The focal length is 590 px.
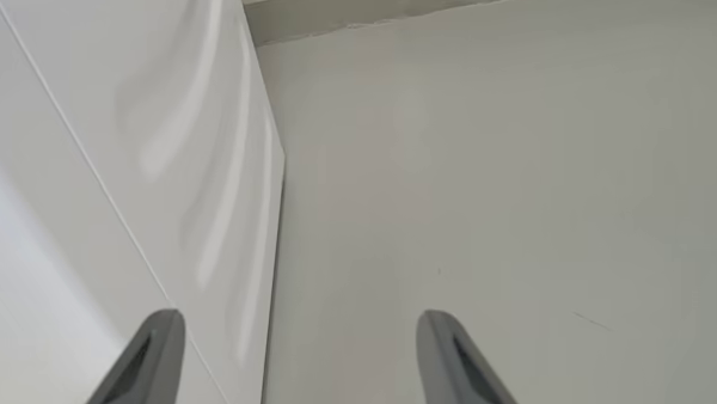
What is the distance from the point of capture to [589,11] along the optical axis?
0.98 metres

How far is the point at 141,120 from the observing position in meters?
0.34

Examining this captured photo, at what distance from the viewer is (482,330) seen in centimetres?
55.5

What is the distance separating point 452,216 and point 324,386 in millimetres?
252

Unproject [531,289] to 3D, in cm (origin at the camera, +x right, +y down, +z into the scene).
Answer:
(16.5, 8.7, 58.3)

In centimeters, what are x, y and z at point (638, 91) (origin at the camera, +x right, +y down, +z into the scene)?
(34.6, -13.4, 80.2)

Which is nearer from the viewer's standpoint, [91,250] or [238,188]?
[91,250]

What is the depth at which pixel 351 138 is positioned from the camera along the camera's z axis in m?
0.82

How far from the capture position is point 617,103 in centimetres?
79.0

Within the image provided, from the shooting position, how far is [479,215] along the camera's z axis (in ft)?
2.21

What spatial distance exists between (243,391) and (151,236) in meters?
0.19

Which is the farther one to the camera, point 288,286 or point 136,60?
point 288,286

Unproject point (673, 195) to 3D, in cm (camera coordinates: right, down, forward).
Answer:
(32.4, -0.4, 65.5)

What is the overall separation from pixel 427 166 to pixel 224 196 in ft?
1.10

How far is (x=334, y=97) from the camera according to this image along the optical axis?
0.91m

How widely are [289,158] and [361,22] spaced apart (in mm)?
374

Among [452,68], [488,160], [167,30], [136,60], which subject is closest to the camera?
[136,60]

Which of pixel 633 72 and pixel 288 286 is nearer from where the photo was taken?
pixel 288 286

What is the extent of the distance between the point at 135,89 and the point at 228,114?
0.20 m

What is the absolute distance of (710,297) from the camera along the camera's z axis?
1.809 ft

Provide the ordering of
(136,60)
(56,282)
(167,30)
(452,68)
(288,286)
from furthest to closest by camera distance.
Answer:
(452,68) > (288,286) > (167,30) > (136,60) > (56,282)

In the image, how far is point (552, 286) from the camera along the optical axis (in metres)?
0.58

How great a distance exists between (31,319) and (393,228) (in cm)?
46.2
